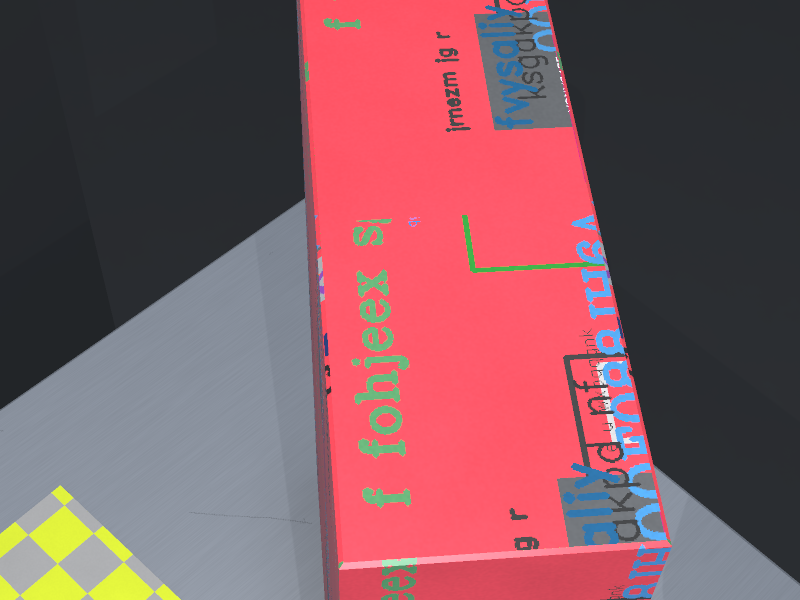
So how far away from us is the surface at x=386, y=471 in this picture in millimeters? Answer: 228 millimeters
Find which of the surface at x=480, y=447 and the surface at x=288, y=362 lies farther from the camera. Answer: The surface at x=288, y=362
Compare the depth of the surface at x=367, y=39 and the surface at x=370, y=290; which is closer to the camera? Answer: The surface at x=370, y=290
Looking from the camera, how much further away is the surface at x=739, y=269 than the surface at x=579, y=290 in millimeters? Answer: 1484 millimeters
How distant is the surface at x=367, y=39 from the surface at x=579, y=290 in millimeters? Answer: 77 millimeters
